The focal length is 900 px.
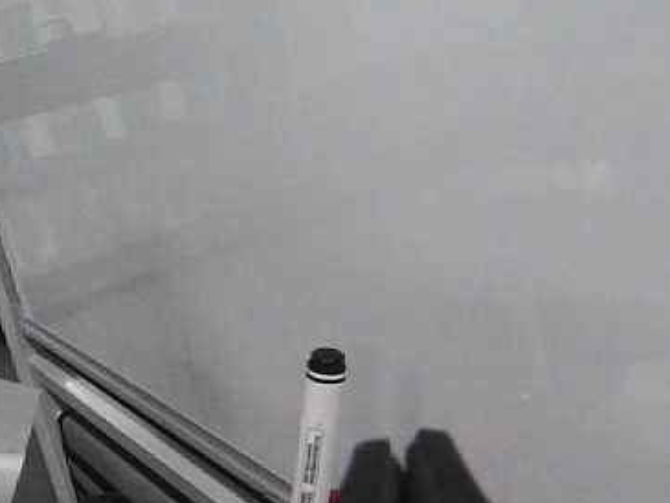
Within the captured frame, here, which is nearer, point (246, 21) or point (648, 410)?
point (648, 410)

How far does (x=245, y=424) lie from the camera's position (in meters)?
0.544

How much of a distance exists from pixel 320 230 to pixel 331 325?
0.049 meters

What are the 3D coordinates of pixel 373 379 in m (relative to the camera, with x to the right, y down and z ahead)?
(0.018, 0.058, 0.411)

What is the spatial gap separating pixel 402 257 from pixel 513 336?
0.061 m

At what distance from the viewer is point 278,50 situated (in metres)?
0.387

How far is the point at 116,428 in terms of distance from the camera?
0.725 metres

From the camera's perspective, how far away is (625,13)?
0.245 metres

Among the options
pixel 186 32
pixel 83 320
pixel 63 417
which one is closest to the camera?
pixel 186 32

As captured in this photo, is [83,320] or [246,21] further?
[83,320]

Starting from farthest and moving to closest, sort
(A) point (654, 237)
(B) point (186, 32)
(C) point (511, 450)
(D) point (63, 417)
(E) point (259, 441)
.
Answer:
(D) point (63, 417)
(E) point (259, 441)
(B) point (186, 32)
(C) point (511, 450)
(A) point (654, 237)

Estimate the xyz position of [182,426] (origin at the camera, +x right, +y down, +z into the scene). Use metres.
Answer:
(-0.102, 0.118, 0.615)

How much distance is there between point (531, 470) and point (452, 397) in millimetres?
45

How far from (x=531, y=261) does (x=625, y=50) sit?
0.276ft

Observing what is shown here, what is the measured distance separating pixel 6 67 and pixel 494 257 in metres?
0.481

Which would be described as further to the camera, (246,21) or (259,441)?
(259,441)

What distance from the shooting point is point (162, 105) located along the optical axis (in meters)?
0.490

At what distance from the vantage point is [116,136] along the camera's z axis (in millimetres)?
555

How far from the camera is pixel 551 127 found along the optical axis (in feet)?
0.917

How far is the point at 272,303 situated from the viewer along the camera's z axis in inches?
18.32

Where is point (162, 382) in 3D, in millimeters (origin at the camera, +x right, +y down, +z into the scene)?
(-119, 91, 634)

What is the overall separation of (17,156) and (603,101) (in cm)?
56.9

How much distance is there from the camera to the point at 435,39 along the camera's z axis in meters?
0.309
